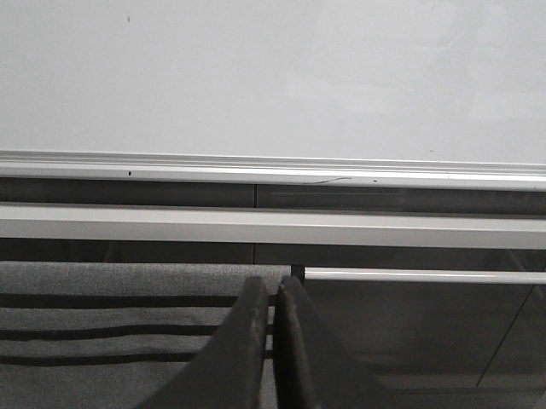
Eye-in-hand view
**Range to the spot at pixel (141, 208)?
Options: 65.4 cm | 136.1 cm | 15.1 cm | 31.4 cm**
31.4 cm

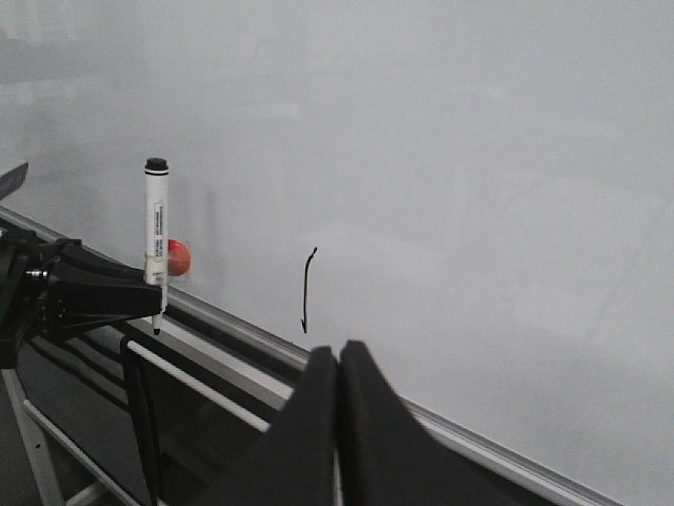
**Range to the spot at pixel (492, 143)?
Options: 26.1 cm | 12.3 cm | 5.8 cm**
26.1 cm

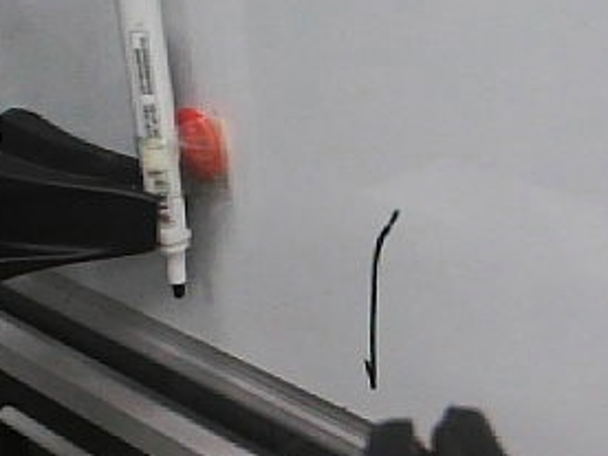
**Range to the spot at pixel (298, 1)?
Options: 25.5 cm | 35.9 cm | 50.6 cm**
35.9 cm

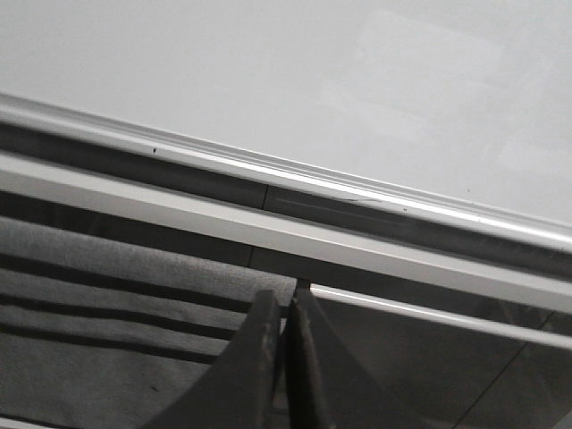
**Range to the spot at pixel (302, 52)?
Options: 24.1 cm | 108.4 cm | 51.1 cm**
24.1 cm

